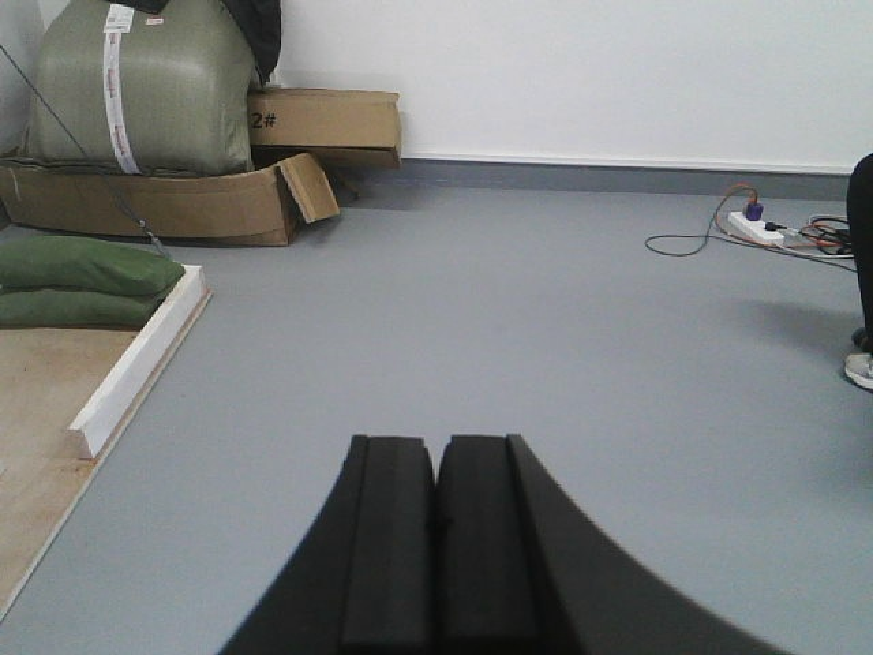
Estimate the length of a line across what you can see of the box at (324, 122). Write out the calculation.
Physical size ≈ 24.9 cm
Opposite edges: (323, 162), (325, 90)
Apparent size = √((325 - 323)² + (162 - 90)²) = 72 px
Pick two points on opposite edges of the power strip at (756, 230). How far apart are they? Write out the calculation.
Physical size ≈ 19.2 cm
Opposite edges: (729, 219), (784, 241)
Apparent size = √((784 - 729)² + (241 - 219)²) = 59 px
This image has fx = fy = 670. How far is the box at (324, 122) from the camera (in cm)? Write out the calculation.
Distance = focal length · physical size / apparent size = 670 · 24.9 / 72 = 231.7 cm
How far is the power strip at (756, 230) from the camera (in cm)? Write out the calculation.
Distance = focal length · physical size / apparent size = 670 · 19.2 / 59 = 218.0 cm
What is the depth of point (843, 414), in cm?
151.6
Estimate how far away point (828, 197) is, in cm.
254.7
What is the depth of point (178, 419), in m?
1.46
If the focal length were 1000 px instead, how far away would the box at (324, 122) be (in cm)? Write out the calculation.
Distance = focal length · physical size / apparent size = 1000 · 24.9 / 72 = 345.8 cm
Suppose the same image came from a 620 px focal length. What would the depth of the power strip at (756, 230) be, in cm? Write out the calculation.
Distance = focal length · physical size / apparent size = 620 · 19.2 / 59 = 201.8 cm
